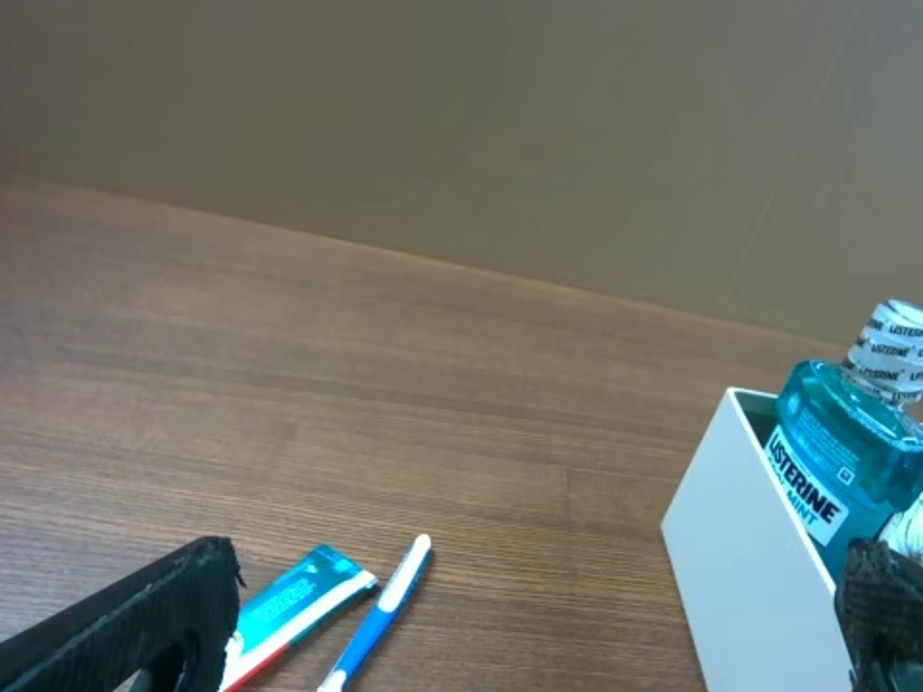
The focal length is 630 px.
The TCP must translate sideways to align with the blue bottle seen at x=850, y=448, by 0.127 m right.
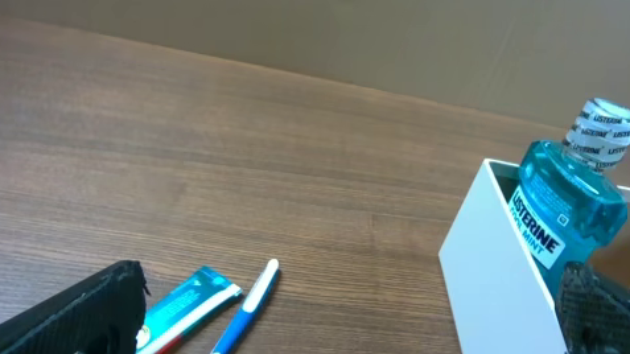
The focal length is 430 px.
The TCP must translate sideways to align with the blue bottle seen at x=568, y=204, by 0.128 m right.
